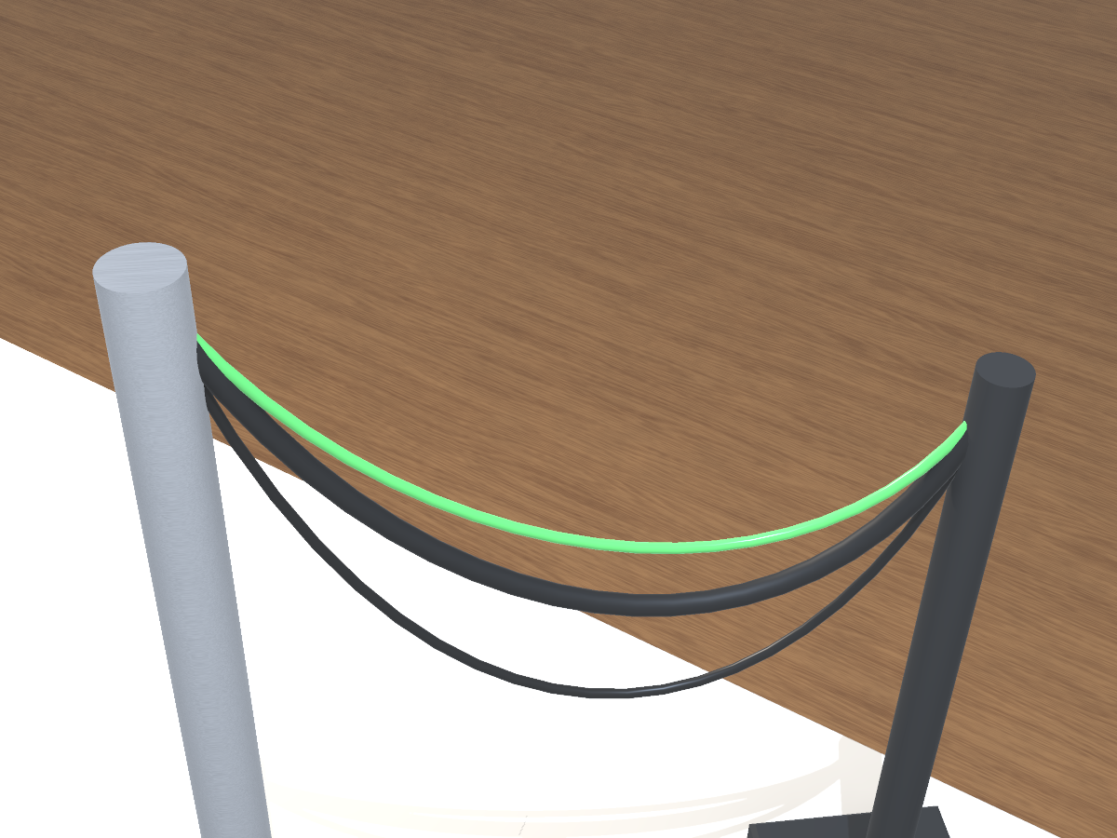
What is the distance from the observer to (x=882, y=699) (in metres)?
1.862

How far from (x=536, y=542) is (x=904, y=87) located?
1.454 m

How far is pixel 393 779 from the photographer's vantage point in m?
0.692

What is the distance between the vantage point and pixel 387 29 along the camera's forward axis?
321.1cm

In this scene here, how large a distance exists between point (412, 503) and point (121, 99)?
126.2cm

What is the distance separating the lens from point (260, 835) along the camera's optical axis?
544mm

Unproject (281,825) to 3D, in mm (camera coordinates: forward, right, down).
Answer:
(672, -116, 171)

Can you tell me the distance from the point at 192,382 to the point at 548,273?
2.130 meters

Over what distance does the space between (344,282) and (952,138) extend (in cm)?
116.6

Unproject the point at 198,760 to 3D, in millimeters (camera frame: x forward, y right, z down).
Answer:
(512, -115, 109)

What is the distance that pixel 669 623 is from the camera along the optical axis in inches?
76.75

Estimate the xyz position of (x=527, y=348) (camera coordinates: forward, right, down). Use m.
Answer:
(2.381, -0.046, -0.105)

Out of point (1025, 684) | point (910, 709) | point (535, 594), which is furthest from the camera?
point (1025, 684)

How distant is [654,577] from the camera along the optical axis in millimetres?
2010

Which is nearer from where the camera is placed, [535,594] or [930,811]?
[535,594]

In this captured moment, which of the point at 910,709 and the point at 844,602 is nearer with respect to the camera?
the point at 844,602

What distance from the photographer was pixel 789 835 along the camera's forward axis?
0.655 meters

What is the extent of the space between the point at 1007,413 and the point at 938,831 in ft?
0.849

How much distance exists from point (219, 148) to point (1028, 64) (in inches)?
61.97

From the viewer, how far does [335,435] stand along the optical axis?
2215 millimetres

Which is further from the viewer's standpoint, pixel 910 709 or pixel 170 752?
pixel 170 752

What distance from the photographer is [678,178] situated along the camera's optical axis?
2.779 m

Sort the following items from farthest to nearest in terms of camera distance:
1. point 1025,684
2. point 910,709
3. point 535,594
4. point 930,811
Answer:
point 1025,684
point 930,811
point 910,709
point 535,594
